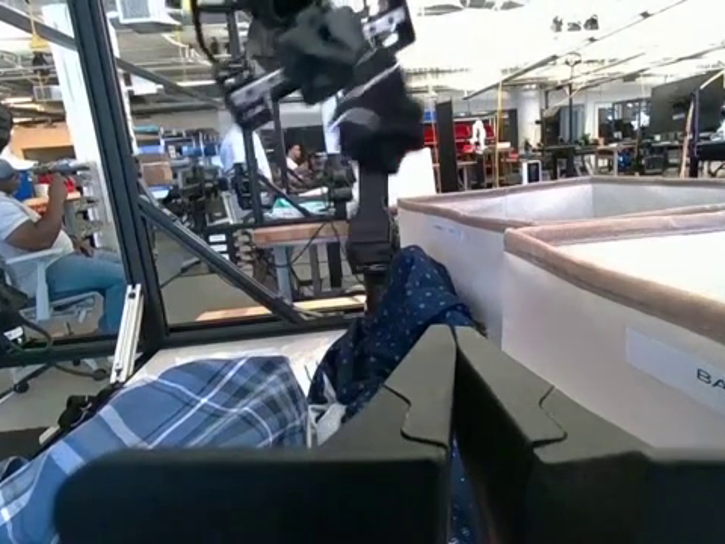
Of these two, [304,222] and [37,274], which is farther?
[37,274]

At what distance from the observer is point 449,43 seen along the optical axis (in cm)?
508.0

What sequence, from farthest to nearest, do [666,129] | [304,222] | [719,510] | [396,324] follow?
[666,129] > [304,222] > [396,324] > [719,510]

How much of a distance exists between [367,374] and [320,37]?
0.280m

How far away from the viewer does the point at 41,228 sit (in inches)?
119.09

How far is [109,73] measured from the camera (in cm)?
73.7

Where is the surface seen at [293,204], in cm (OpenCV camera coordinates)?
(-32.4, -32.1, 237.0)

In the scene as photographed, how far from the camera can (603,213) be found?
629mm

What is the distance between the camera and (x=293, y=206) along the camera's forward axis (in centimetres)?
237.8

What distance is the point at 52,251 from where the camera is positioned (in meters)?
3.246

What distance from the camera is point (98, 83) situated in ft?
2.413

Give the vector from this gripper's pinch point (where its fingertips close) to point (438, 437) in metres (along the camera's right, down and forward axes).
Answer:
(-0.010, 0.002, -0.047)

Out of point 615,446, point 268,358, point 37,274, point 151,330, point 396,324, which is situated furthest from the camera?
point 37,274

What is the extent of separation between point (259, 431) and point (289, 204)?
2407 mm

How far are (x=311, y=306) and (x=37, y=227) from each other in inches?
110.77

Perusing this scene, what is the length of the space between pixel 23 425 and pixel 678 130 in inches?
200.30

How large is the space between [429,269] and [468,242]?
0.146ft

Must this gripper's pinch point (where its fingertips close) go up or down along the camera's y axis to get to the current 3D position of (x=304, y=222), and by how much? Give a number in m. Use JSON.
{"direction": "up", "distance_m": 0.253}

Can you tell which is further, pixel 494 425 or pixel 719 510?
pixel 494 425

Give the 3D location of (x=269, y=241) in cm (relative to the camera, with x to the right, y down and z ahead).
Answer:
(-42.4, -14.3, 229.5)

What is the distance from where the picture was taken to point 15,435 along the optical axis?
9.131ft

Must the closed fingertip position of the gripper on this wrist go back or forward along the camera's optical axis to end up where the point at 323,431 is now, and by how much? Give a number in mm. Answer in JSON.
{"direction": "forward", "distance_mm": 284}

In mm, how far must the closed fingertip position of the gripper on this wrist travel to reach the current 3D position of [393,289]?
324

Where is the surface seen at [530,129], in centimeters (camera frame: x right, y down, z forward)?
(180.7, -153.1, 510.2)

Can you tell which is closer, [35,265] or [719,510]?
[719,510]

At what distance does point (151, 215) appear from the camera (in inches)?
30.44

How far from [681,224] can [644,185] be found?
1.247ft
